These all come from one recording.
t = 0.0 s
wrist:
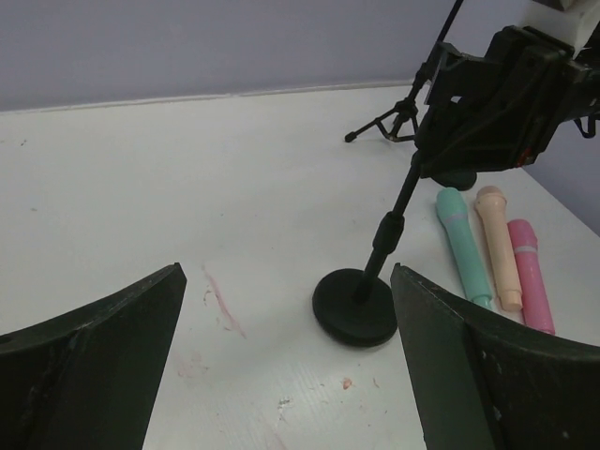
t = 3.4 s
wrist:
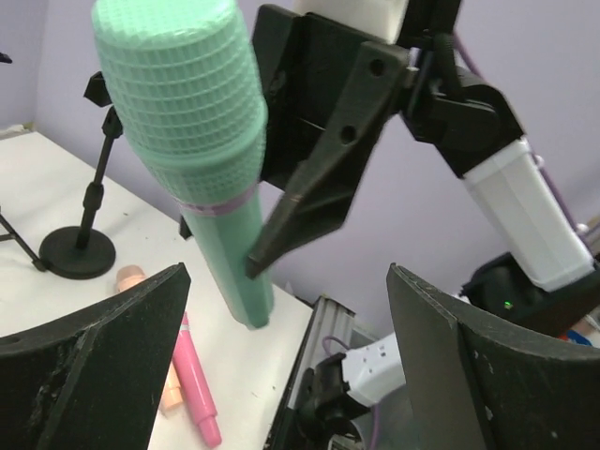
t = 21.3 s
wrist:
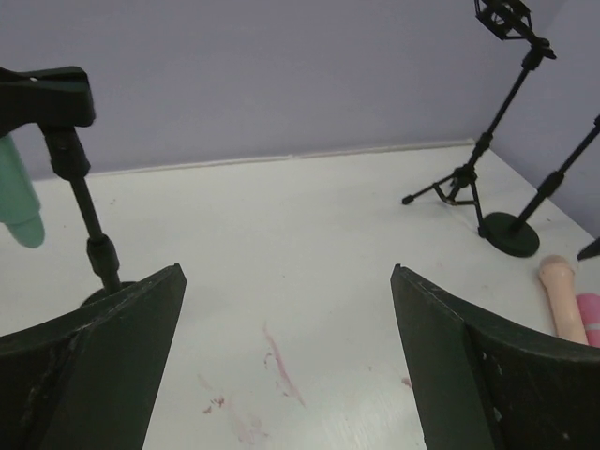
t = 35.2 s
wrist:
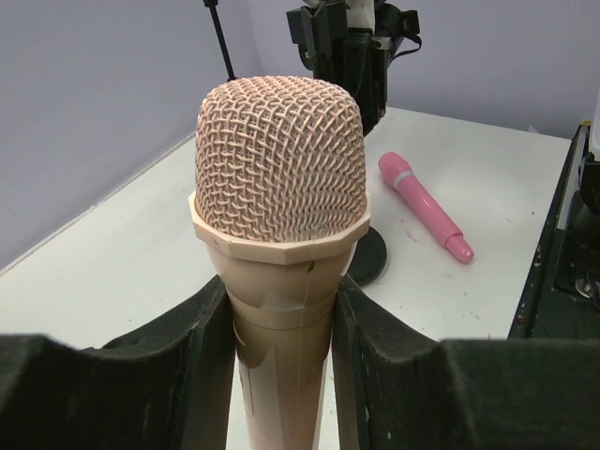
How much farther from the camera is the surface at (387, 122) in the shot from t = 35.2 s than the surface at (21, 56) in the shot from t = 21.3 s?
0.296 m.
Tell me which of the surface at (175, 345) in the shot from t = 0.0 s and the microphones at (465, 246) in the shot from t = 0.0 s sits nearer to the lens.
The surface at (175, 345) in the shot from t = 0.0 s.
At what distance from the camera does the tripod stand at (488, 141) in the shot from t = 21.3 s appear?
0.608 m.
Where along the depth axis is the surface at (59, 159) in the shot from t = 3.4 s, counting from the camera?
0.746 m.
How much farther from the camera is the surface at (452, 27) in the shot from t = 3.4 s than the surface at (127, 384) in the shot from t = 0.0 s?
0.139 m.
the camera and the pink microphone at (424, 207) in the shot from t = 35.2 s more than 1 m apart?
Nope.
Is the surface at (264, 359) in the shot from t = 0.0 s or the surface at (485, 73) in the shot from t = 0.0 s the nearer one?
The surface at (485, 73) in the shot from t = 0.0 s.
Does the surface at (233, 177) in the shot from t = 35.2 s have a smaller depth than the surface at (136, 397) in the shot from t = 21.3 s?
Yep.
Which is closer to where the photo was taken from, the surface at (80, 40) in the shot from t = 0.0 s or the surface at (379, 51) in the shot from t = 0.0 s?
The surface at (80, 40) in the shot from t = 0.0 s.
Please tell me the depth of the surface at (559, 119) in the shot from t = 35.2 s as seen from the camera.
0.688 m.
